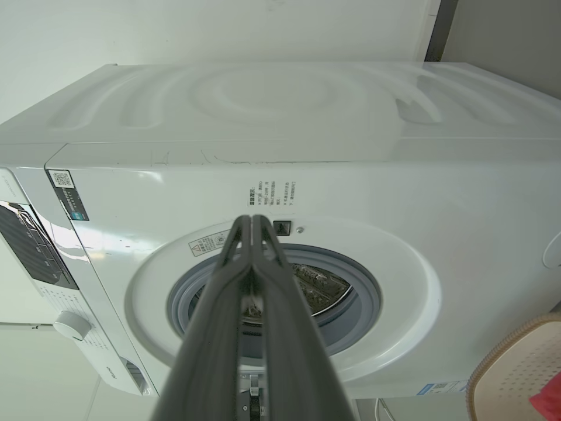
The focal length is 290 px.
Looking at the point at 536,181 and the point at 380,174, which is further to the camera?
the point at 536,181

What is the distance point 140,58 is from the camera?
72.6 cm

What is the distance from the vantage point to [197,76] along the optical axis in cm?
55.9

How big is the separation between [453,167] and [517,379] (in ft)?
1.455

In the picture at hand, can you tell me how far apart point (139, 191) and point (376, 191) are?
0.248 m

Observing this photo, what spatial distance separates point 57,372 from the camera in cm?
110.6

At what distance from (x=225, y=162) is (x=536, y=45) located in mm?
649

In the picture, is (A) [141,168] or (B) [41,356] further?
(B) [41,356]

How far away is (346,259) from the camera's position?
0.411m

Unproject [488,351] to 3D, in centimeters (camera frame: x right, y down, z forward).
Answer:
(39.3, 26.6, 57.8)

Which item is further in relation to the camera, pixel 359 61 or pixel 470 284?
pixel 359 61

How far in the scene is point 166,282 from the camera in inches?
15.98

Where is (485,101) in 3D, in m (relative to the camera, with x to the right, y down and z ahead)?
(0.329, -0.176, 0.492)

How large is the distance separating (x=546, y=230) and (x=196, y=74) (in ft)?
2.024

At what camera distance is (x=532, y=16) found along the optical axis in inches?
21.94

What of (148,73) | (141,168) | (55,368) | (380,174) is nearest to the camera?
(141,168)

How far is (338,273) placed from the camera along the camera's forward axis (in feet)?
1.367

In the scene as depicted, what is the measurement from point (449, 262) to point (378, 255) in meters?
0.088

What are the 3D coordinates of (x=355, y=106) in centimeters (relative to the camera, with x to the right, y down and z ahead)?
(11.0, -15.4, 44.1)

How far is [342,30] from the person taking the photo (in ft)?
2.470

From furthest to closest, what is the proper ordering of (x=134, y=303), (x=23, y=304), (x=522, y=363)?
(x=23, y=304) → (x=522, y=363) → (x=134, y=303)

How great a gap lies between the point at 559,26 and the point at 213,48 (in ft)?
2.301

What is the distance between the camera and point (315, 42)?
0.762 meters
